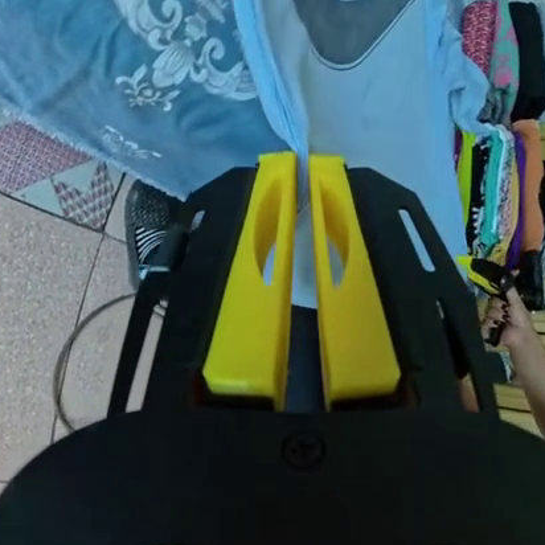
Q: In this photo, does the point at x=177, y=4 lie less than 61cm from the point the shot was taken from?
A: yes
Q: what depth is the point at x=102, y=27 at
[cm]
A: 25.4cm
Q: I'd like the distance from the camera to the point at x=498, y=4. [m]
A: 1.009m
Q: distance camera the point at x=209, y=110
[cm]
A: 37.0cm
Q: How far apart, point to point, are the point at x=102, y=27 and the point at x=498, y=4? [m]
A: 1.506m
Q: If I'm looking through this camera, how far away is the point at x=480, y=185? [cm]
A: 106.4cm
